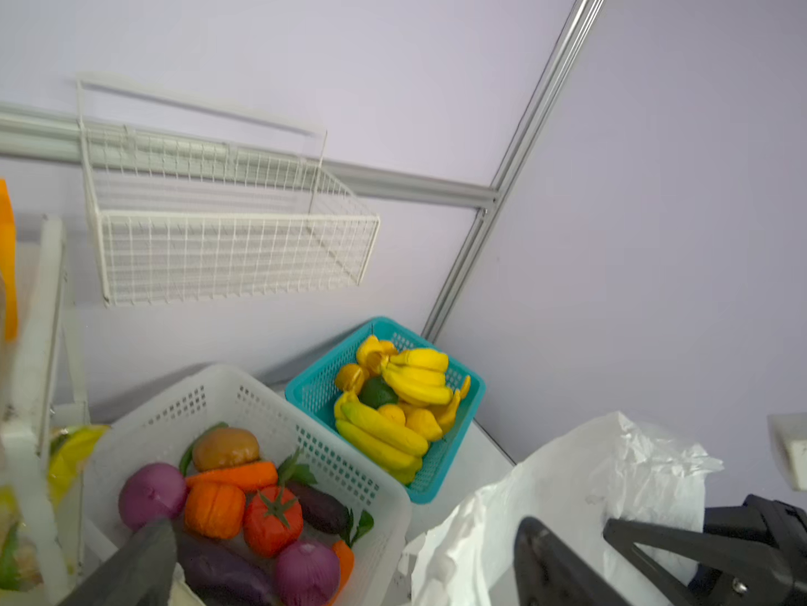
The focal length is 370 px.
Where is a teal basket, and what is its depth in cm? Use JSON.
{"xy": [312, 393], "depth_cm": 64.0}
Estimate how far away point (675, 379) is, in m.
0.578
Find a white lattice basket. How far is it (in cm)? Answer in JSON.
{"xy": [198, 192], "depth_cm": 44.3}
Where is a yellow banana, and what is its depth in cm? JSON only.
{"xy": [393, 434], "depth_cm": 59.2}
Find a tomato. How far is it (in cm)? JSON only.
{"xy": [272, 515], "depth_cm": 45.6}
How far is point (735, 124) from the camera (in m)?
0.494
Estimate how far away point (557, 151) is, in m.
0.670
